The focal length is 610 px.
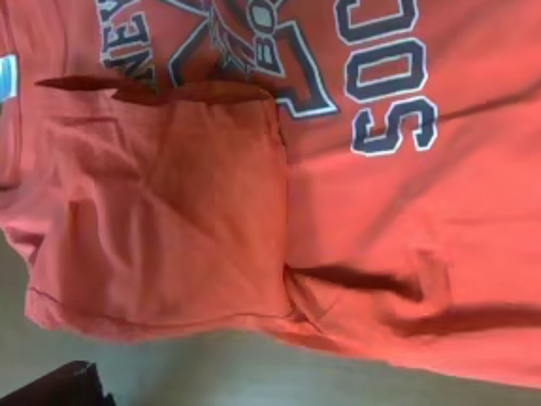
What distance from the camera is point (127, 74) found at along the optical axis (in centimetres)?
41.2

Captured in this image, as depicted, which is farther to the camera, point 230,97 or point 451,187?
point 230,97

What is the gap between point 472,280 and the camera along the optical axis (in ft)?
0.94

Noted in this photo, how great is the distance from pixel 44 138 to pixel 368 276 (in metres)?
0.26

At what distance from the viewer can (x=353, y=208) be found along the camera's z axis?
0.32 metres

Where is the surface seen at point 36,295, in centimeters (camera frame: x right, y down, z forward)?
(-14.3, 5.7, 42.2)

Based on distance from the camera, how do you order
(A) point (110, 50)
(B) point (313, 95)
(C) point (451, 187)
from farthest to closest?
1. (A) point (110, 50)
2. (B) point (313, 95)
3. (C) point (451, 187)

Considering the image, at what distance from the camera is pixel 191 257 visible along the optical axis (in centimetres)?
38.2

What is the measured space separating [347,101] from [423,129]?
4.6 cm

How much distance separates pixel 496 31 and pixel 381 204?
0.341 ft

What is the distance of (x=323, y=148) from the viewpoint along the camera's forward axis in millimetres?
331

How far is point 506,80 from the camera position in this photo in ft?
0.89

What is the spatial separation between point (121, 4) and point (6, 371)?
286mm

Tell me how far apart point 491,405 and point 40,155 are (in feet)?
1.10

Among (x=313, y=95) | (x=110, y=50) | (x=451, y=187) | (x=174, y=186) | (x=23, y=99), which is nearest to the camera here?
(x=451, y=187)

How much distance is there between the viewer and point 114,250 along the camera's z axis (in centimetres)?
40.6

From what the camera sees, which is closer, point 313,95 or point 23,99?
point 313,95

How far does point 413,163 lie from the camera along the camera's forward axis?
301 mm

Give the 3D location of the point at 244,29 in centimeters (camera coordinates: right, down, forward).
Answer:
(-1.4, -10.0, 35.9)

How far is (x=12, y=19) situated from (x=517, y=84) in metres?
0.36

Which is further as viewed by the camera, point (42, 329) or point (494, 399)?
point (42, 329)

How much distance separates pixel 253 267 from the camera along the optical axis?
0.35m

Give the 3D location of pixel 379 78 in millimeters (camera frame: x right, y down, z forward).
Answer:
(57, -64, 310)
